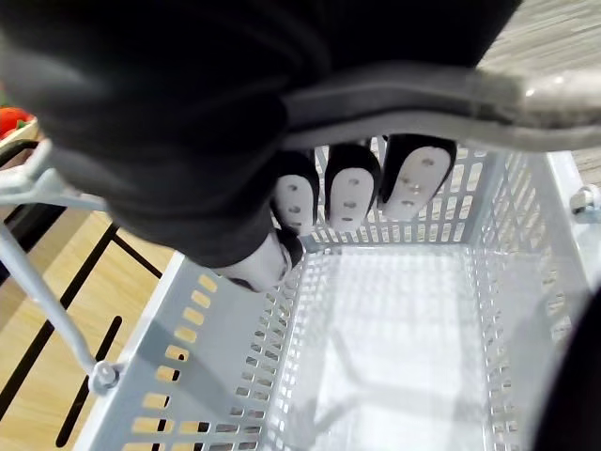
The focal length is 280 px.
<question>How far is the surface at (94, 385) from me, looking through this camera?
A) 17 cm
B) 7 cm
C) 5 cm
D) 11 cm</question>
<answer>A) 17 cm</answer>
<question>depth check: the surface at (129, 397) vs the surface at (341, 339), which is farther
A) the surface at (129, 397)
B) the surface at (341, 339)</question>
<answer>B) the surface at (341, 339)</answer>
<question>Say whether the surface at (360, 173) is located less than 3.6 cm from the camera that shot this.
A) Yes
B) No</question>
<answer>B) No</answer>
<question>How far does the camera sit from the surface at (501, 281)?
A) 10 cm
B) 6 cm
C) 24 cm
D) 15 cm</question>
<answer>C) 24 cm</answer>
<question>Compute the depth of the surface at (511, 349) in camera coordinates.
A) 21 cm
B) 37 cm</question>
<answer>A) 21 cm</answer>
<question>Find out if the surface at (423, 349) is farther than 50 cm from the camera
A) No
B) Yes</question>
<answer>A) No</answer>
